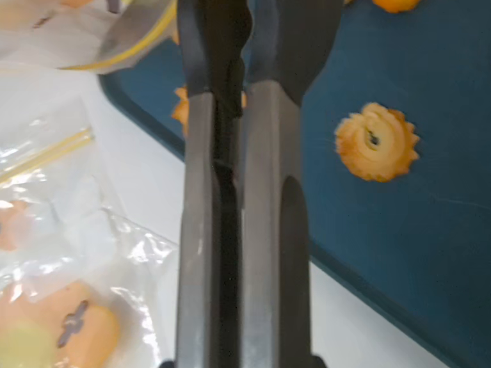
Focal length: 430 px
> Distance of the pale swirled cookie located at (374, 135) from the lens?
Approximately 9.3 inches.
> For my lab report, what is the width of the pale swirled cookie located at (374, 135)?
Approximately 1.7 inches.
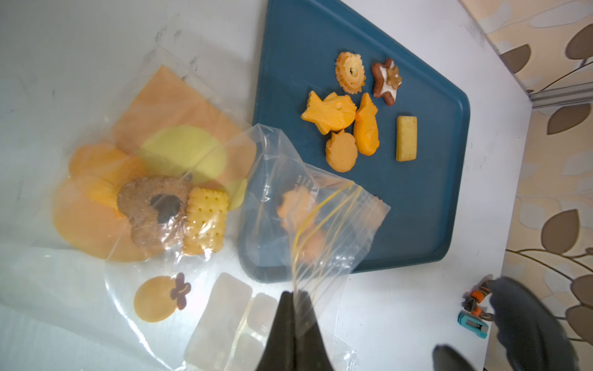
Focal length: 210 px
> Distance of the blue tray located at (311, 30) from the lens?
Approximately 8.1 inches.
